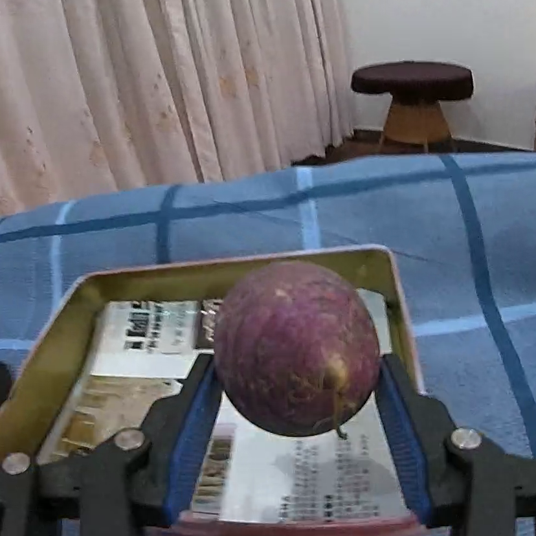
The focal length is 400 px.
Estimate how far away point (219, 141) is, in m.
1.541
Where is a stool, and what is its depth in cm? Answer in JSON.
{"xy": [416, 85], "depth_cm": 162.6}
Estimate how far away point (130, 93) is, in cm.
117.8
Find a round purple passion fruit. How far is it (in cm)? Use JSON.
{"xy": [294, 336], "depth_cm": 9.1}
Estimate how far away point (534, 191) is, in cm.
23.1
